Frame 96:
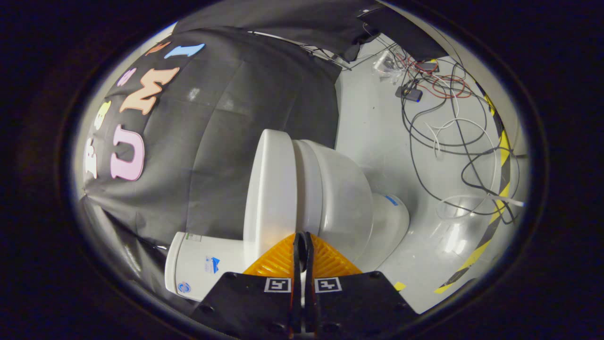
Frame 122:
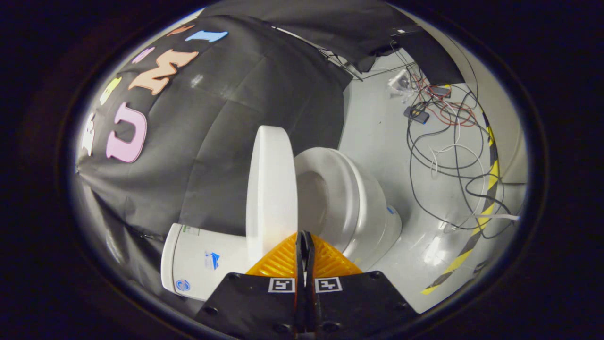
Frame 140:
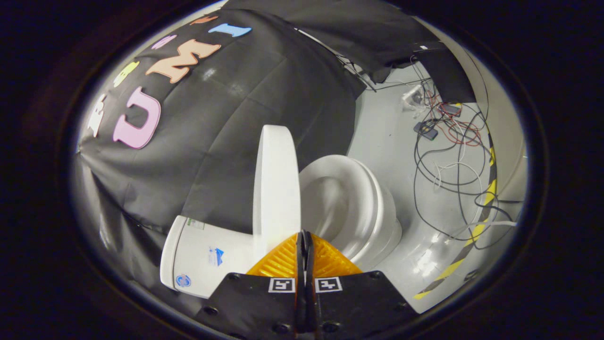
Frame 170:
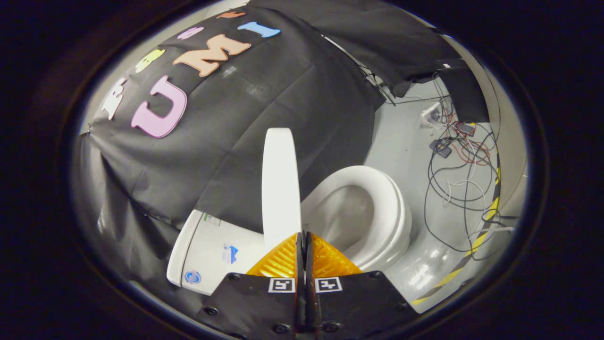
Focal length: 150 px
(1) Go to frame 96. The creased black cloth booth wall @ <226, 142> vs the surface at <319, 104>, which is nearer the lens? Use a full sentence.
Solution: Out of the creased black cloth booth wall @ <226, 142> and the surface at <319, 104>, closest to the camera is the creased black cloth booth wall @ <226, 142>.
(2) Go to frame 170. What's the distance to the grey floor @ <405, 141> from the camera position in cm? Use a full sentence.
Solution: Relative to the camera, the grey floor @ <405, 141> sits at a depth of 74.0 cm.
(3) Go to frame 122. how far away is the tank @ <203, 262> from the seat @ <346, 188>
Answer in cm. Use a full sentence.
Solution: The direct distance between the seat @ <346, 188> and the tank @ <203, 262> works out to 43.8 cm.
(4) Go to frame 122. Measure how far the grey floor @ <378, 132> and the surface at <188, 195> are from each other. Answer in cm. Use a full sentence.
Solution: The Euclidean distance from the grey floor @ <378, 132> to the surface at <188, 195> measures 94.5 cm.
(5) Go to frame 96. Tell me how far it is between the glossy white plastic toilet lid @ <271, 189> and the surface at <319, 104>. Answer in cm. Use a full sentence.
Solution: The distance separating the glossy white plastic toilet lid @ <271, 189> and the surface at <319, 104> is roughly 77.9 cm.
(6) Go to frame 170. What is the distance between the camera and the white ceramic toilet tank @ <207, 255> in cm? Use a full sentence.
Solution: The range from the camera to the white ceramic toilet tank @ <207, 255> is 29.2 cm.
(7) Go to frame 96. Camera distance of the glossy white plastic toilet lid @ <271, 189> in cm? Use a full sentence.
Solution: The estimated depth of the glossy white plastic toilet lid @ <271, 189> from the camera is 13.7 cm.
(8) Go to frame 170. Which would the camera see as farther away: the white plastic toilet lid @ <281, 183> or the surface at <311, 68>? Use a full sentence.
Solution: Of the white plastic toilet lid @ <281, 183> and the surface at <311, 68>, the camera is farther from the surface at <311, 68>.
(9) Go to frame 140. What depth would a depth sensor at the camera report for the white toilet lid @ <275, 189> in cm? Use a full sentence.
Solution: Looking through the camera, the white toilet lid @ <275, 189> is about 14.1 cm away.
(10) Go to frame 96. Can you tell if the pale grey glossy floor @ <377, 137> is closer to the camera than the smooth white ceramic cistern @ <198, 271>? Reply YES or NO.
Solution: NO.
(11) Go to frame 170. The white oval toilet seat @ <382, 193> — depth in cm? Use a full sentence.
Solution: The depth at the white oval toilet seat @ <382, 193> is 25.7 cm.
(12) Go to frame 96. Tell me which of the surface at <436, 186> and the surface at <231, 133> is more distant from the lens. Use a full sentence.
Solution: As for the surface at <436, 186> and the surface at <231, 133>, the farther away is the surface at <231, 133>.
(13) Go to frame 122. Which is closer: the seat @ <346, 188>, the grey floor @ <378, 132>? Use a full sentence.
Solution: Comparing the seat @ <346, 188> with the grey floor @ <378, 132>, the nearer to the camera is the seat.
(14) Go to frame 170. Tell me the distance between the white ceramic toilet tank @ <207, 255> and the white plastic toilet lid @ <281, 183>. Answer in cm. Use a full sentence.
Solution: The estimated distance from the white plastic toilet lid @ <281, 183> to the white ceramic toilet tank @ <207, 255> is 35.8 cm.
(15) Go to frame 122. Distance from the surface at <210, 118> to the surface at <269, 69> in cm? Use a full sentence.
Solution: The Euclidean distance from the surface at <269, 69> to the surface at <210, 118> measures 39.3 cm.
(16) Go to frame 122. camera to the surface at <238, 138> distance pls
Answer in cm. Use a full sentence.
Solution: Along the camera's viewing axis, the surface at <238, 138> is 59.2 cm out.
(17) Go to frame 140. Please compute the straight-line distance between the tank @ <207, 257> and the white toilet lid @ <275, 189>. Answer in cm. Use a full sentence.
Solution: Measured point to point, the tank @ <207, 257> and the white toilet lid @ <275, 189> are 38.3 cm apart.
